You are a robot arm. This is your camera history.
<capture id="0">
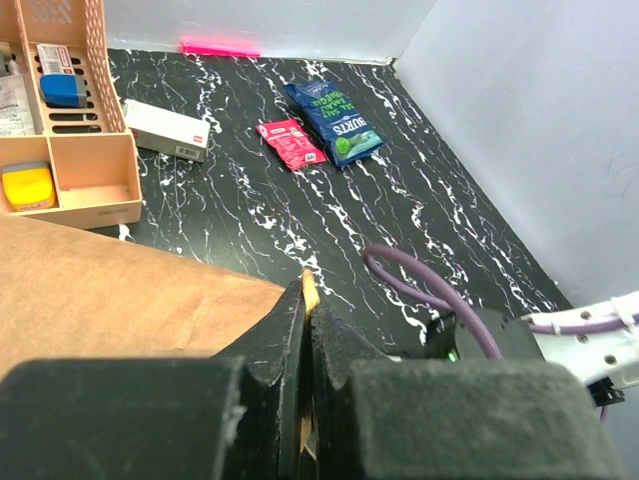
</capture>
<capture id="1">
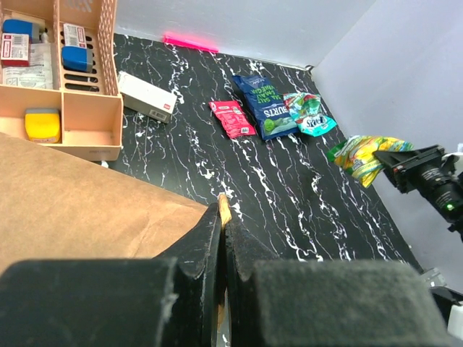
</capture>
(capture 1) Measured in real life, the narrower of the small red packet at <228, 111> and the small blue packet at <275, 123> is the small red packet.
